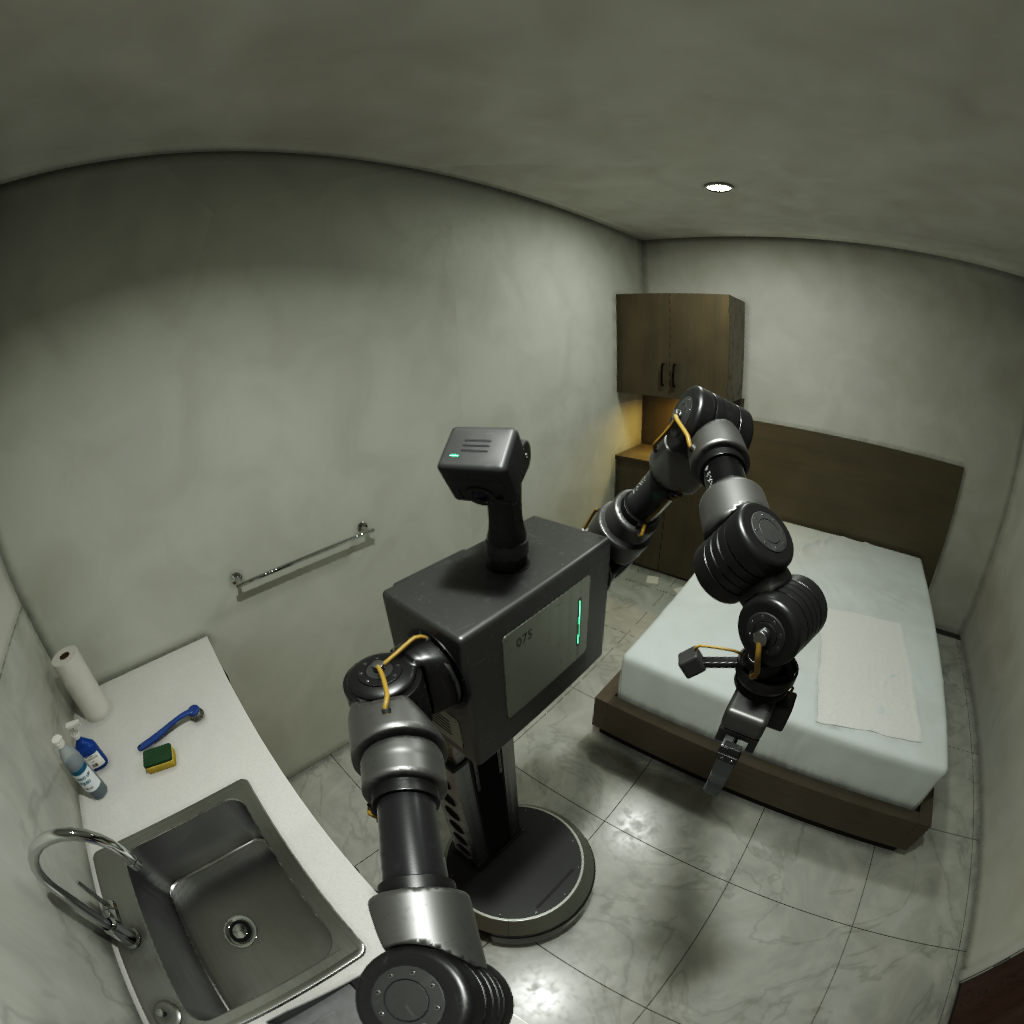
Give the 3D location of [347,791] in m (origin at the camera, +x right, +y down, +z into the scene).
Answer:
(-0.755, 1.283, 1.655)

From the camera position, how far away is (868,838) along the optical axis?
1.039 meters

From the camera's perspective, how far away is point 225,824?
72.3 cm

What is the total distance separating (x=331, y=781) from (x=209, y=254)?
2213mm

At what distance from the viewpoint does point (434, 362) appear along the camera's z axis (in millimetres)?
1855

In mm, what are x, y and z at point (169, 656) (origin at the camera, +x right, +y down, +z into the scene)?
(-1217, 513, 1184)

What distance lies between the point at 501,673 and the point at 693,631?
5.163 ft

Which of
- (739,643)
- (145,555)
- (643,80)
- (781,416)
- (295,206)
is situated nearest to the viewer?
(643,80)

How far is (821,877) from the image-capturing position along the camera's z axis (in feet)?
3.333

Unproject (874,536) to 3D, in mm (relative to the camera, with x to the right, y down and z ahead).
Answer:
(2611, 176, 2438)

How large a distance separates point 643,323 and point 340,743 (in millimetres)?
3144

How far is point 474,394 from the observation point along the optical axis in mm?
2080

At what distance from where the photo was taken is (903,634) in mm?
1571

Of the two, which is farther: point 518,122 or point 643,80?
point 518,122

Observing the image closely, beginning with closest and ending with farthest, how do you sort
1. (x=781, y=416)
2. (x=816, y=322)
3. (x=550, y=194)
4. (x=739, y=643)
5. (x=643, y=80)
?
(x=643, y=80) < (x=739, y=643) < (x=550, y=194) < (x=816, y=322) < (x=781, y=416)

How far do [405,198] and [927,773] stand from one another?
10.086 ft

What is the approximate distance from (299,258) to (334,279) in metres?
0.165

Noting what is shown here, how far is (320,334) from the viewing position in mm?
1429

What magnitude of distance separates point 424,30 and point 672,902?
107.53 inches

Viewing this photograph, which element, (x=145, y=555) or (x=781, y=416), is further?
(x=781, y=416)

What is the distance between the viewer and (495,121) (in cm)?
109.7

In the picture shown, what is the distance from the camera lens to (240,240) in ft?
3.573

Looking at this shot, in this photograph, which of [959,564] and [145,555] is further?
[959,564]
